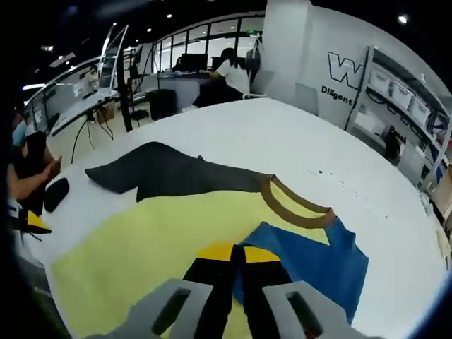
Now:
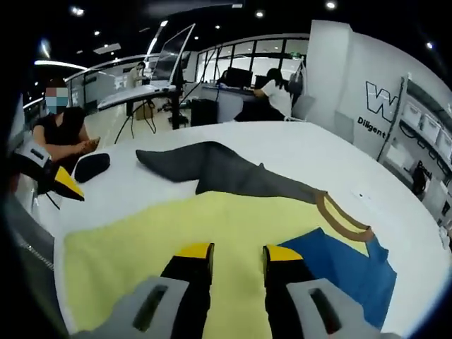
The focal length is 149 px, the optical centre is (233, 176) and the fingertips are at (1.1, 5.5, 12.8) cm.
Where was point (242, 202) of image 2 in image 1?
[178, 203]
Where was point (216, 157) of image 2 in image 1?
[155, 159]
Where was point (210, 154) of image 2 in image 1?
[150, 156]
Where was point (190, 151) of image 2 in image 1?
[132, 157]
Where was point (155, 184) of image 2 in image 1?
[103, 200]
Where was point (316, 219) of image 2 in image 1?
[261, 211]
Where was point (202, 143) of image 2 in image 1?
[143, 145]
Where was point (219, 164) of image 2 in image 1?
[158, 165]
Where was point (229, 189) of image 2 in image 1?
[167, 191]
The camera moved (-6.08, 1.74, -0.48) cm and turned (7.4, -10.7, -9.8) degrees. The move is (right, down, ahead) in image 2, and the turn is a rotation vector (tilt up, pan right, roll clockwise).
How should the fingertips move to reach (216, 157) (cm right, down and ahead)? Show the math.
In image 1: (155, 159)
Lens distortion: too large to triangulate
Estimated depth ≈ 28.2 cm
Right of the camera = (x - centre x) · depth / focal length = (216 - 233) · 28.2 / 149 = -3.2 cm
Down from the camera = (y - centre y) · depth / focal length = (157 - 176) · 28.2 / 149 = -3.6 cm
From the fingertips = (right, down, depth) - fingertips = (-3.2, -3.6, 28.2) - (1.1, 5.5, 12.8) = (-4.3, -9.1, 15.4) cm
Is that point where the fingertips would close? no
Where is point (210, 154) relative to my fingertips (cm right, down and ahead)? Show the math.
In image 1: (150, 156)
Lens distortion: too large to triangulate
Estimated depth ≈ 29.3 cm
Right of the camera ≈ -4.8 cm
Down from the camera ≈ -4.4 cm
From the fingertips = (right, down, depth) - fingertips = (-4.8, -4.4, 29.3) - (1.1, 5.5, 12.8) = (-5.9, -9.9, 16.5) cm
Is that point where the fingertips would close? no
